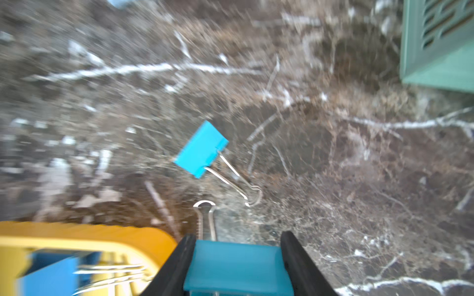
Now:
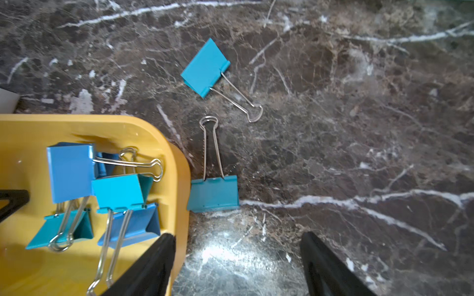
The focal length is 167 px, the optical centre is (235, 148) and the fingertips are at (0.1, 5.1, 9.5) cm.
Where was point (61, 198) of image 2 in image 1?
out of view
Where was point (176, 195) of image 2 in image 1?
out of view
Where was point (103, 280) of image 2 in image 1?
out of view
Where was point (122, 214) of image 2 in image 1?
out of view
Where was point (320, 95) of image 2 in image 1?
[318, 179]
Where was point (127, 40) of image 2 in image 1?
[111, 102]
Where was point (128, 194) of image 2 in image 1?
out of view
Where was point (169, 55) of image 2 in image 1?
[160, 124]
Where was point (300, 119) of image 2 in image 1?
[298, 203]
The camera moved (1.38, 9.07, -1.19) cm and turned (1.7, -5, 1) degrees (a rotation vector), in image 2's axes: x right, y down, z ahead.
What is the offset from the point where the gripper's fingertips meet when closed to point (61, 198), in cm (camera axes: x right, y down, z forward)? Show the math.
In image 1: out of view, so can't triangulate
Depth ≈ 15.2 cm
Right of the camera ≈ -15.9 cm
Down from the camera ≈ 4.3 cm
From the fingertips = (right, down, depth) - fingertips = (-15.9, 4.3, 15.2) - (0.1, 5.1, 9.5) = (-16.0, -0.8, 5.7) cm
Would closing now pinch that exact spot? no
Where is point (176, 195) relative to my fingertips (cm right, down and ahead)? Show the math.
In image 1: out of view, so can't triangulate
Depth ≈ 12.4 cm
Right of the camera ≈ -4.4 cm
Down from the camera ≈ 3.3 cm
From the fingertips = (right, down, depth) - fingertips = (-4.4, 3.3, 12.4) - (0.1, 5.1, 9.5) = (-4.5, -1.8, 2.9) cm
Would closing now pinch that exact spot? no
